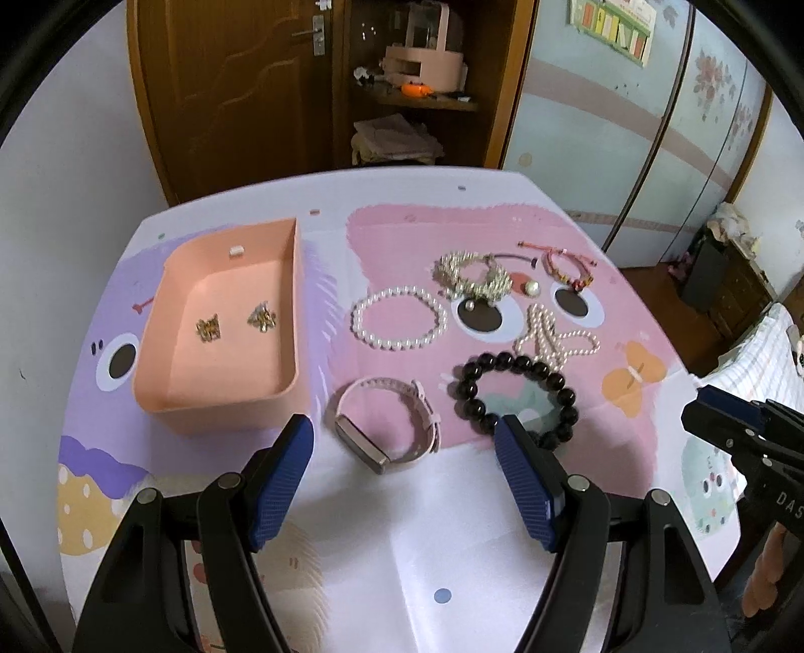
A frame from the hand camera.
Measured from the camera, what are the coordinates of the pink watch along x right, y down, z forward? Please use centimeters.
-2.9, 5.4, 17.3

